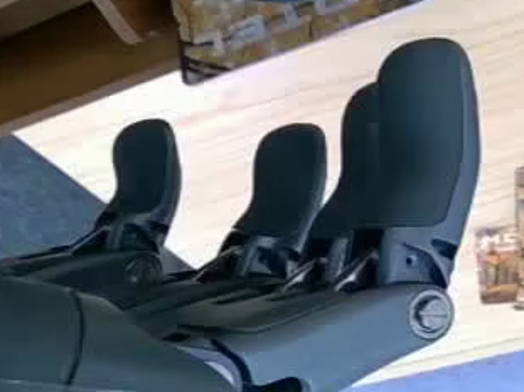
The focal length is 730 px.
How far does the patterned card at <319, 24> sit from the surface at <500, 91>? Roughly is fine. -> Approximately 19 cm.
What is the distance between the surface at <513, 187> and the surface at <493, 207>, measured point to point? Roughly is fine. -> Approximately 2 cm.
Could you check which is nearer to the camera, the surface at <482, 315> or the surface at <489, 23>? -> The surface at <489, 23>.
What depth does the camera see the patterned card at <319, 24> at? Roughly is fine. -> Approximately 17 cm.
